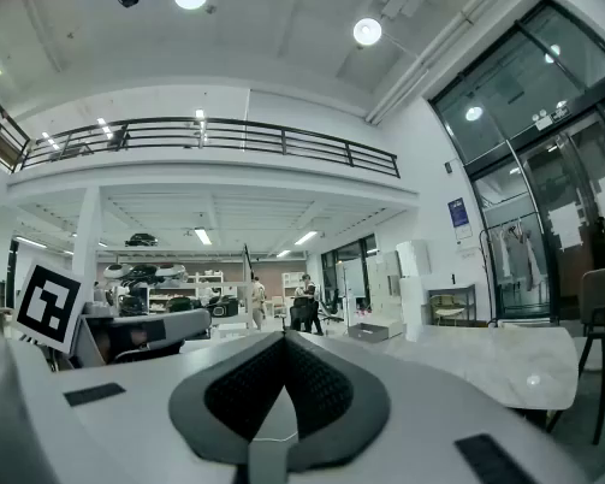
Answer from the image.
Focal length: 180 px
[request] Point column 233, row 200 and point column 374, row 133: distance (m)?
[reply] Straight line: 3.56 m.
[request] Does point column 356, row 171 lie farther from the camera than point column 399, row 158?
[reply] No.
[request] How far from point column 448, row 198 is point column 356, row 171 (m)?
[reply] Somewhere around 1.70 m.
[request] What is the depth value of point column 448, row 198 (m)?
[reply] Approximately 2.68 m.
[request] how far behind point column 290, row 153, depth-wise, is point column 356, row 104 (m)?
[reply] It's 0.91 m farther away.
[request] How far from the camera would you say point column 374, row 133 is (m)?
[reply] Somewhere near 3.85 m.
